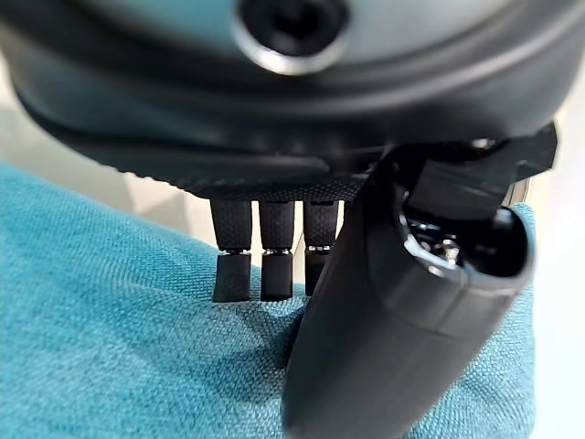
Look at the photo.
Measure the surface at 453,240 to the surface at 208,376, straight line. (in centimetres) A rough figure will do. Write numbers in words.
nine centimetres
Find the distance between the surface at 208,376 and the camera. (in centimetres) A rough figure will do. Write numbers in words.
nine centimetres
9 centimetres: is the surface at 398,291 farther than that from the camera?
no
For this image, determine the depth of the surface at 389,338. (in centimetres) A rough figure will do. Write numbers in words.
seven centimetres
What's the length of the vector from the surface at 352,374 to the surface at 389,338 (centimetres)? A rough figure will do. Write numbers in words.
two centimetres
depth of the surface at 352,374
(in centimetres) A rough figure will do. Write numbers in words.
eight centimetres
